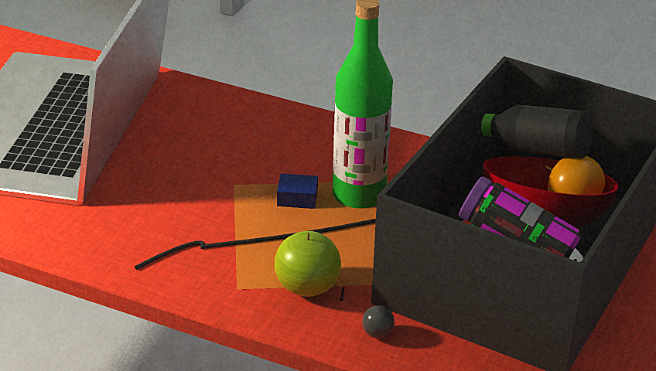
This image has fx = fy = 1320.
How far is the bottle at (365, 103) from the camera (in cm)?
174.4
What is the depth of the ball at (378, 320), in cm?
156.0
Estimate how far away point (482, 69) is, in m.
3.48
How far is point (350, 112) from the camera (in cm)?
173.3
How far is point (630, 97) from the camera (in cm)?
175.6
